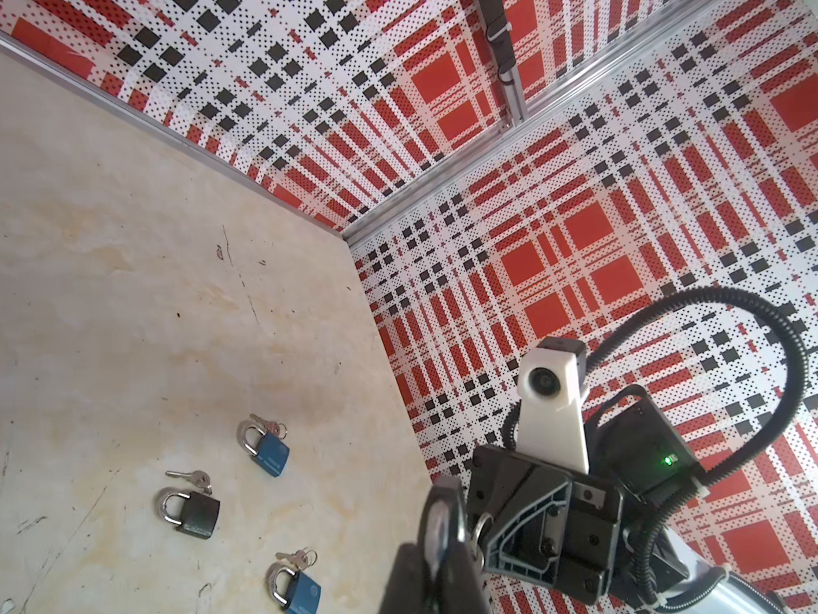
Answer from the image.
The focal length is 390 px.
1. If this photo were flipped top to bottom, which half would the printed blue padlock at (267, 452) appear in, left or right?
1) left
2) right
1
2. If the printed blue padlock gets towed away from the middle of the image, which side goes last, right or left?
1) left
2) right
2
